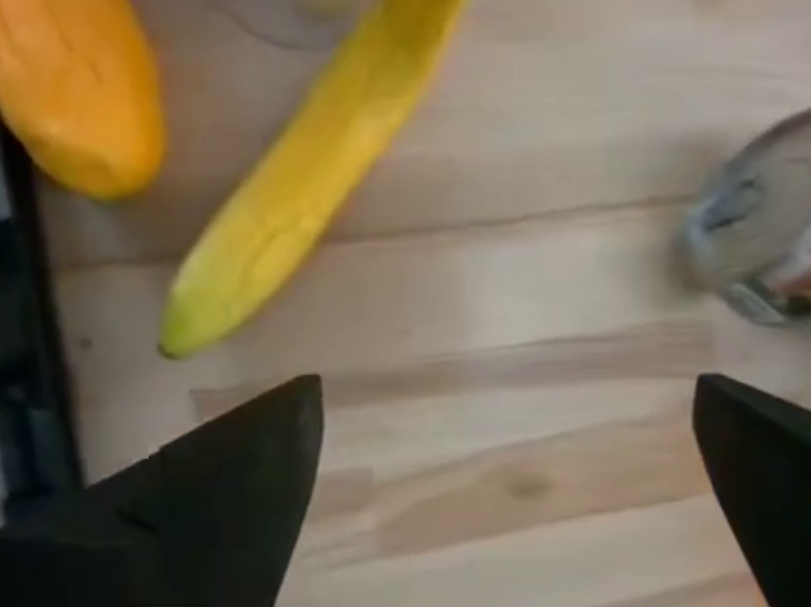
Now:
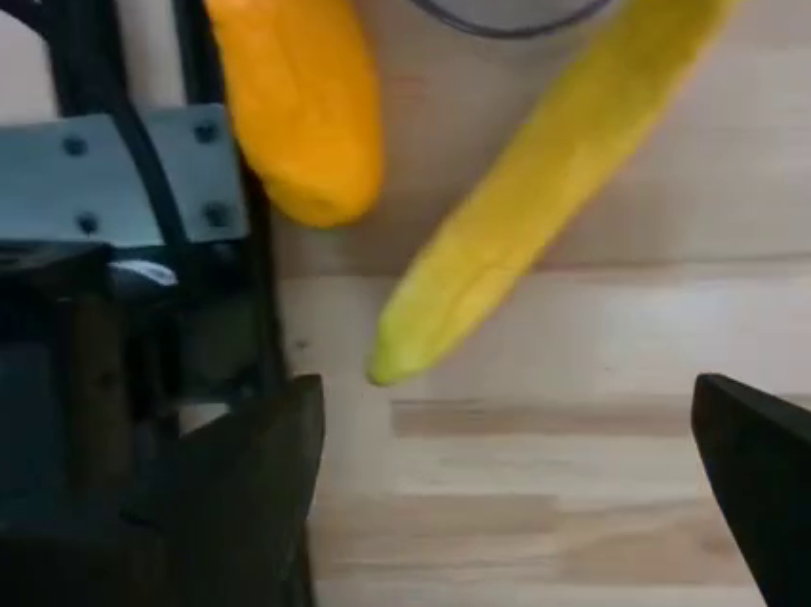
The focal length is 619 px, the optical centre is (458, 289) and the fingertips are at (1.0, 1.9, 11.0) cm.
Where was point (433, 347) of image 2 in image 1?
[229, 313]
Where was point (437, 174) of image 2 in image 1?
[222, 156]
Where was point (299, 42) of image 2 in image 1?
[64, 3]
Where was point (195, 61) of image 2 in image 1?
out of view
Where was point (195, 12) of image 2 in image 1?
out of view
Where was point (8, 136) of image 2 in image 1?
out of view
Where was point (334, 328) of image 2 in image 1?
[119, 323]
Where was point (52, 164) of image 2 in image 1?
out of view
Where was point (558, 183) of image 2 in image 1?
[341, 145]
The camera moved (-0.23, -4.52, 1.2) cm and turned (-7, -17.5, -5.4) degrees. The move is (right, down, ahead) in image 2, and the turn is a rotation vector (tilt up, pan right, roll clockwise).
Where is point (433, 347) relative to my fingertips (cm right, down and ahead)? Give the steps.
In image 1: (229, 313)
Lens distortion: small
Corrected for the turn = (229, 313) rotated by (7, 17.5, 5.4) degrees = (429, 226)
Shift in y = 226 - 347 = -121 px
Pixels from centre = 226 - 289 = -63 px
Depth = (focal length * move down - pixels from centre * move ahead) / shift = (619 * (-4.52) - (-63) * 1.2) / (-121) = (-2797.88 - (-75.6)) / (-121) = -2722.28 / (-121) = 22.5 cm
Right of the camera = (x - centre x) * depth / focal length = (433 - 458) * 22.5 / 619 = -0.9 cm
Down from the camera = (y - centre y) * depth / focal length = (347 - 289) * 22.5 / 619 = 2.1 cm
Offset = (right, down, depth) - fingertips = (-0.9, 2.1, 22.5) - (1.0, 1.9, 11.0) = (-1.9, 0.2, 11.5) cm
Between the fingers? no
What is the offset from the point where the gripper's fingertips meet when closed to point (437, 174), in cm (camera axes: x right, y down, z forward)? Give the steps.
In image 1: (222, 156)
Lens distortion: small
Corrected for the turn = (222, 156) rotated by (7, 17.5, 5.4) degrees = (433, 72)
Shift in y = 72 - 174 = -102 px
Pixels from centre = 72 - 289 = -217 px
Depth = (focal length * move down - pixels from centre * move ahead) / shift = (619 * (-4.52) - (-217) * 1.2) / (-102) = (-2797.88 - (-260.4)) / (-102) = -2537.48 / (-102) = 24.9 cm
Right of the camera = (x - centre x) * depth / focal length = (437 - 458) * 24.9 / 619 = -0.8 cm
Down from the camera = (y - centre y) * depth / focal length = (174 - 289) * 24.9 / 619 = -4.6 cm
Offset = (right, down, depth) - fingertips = (-0.8, -4.6, 24.9) - (1.0, 1.9, 11.0) = (-1.8, -6.5, 13.9) cm
Between the fingers? no
